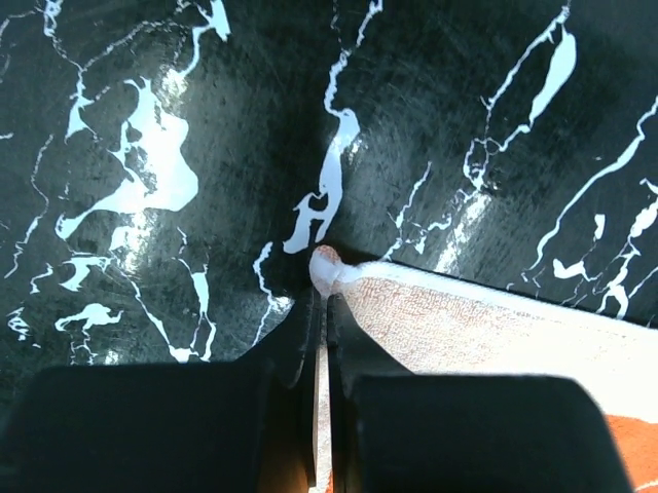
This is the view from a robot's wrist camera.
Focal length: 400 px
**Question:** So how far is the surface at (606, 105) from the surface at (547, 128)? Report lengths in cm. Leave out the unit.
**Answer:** 2.1

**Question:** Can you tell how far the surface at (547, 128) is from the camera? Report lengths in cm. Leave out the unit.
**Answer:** 13.6

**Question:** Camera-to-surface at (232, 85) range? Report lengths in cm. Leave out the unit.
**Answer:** 11.8

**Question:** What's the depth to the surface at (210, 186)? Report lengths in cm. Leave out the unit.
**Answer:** 12.9

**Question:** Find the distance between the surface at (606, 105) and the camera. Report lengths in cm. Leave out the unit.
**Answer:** 13.5

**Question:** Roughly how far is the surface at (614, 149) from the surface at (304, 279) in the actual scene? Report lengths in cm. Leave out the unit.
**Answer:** 12.2

